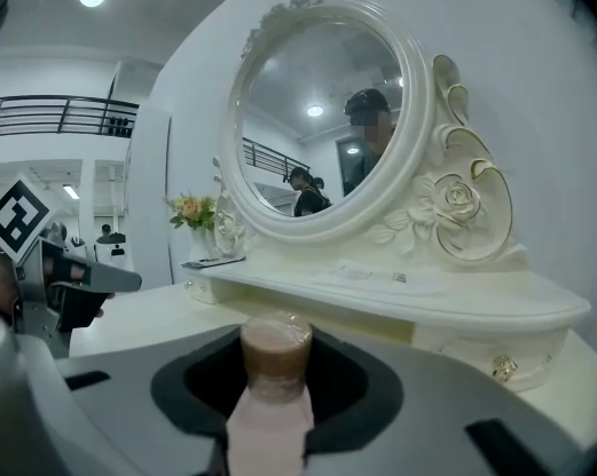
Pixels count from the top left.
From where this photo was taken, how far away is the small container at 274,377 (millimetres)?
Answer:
That's 73 millimetres.
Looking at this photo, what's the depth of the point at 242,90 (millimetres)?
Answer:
Roughly 430 millimetres.
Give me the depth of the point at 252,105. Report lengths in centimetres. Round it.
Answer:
Estimated at 44 centimetres.
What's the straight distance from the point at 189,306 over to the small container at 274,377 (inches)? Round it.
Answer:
Looks like 15 inches.
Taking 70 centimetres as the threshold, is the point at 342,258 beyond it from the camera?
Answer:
no
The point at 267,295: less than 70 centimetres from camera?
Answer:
yes
